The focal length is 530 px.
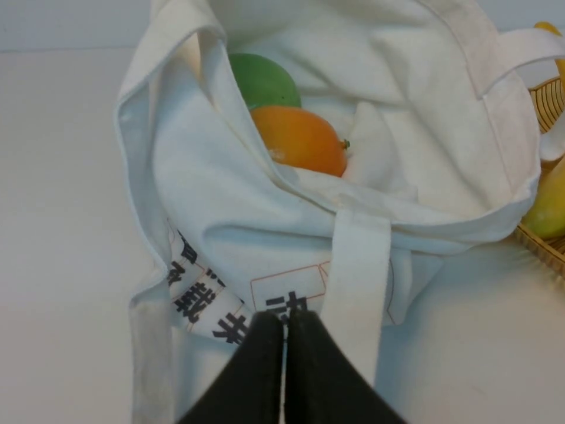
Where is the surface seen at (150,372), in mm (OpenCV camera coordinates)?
(-58, 70, 231)

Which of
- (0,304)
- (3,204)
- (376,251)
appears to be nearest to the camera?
(376,251)

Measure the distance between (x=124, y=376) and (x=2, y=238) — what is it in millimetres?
139

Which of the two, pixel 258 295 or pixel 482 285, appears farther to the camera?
pixel 482 285

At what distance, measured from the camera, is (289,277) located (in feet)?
0.734

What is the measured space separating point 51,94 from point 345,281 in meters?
0.374

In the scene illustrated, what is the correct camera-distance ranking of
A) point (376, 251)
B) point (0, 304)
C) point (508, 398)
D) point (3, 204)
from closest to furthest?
point (376, 251) < point (508, 398) < point (0, 304) < point (3, 204)

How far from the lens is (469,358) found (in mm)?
260

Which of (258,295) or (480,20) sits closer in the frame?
(258,295)

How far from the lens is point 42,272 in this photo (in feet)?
1.039

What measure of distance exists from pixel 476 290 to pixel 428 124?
10.8 centimetres

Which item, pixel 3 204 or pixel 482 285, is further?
pixel 3 204

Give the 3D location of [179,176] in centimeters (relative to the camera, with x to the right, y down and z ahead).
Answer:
(-4.3, -1.5, 22.3)

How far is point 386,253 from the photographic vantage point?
201 millimetres

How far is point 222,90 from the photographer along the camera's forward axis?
221 mm

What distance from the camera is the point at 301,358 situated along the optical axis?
94 millimetres

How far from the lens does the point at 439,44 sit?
327 mm

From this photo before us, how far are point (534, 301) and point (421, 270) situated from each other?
7.2 centimetres

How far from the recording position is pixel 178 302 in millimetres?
254

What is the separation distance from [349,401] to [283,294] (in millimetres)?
146

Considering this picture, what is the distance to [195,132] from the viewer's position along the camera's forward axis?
0.222 metres

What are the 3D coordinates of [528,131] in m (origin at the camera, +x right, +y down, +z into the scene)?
(0.125, -0.041, 0.274)

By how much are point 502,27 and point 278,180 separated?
458mm
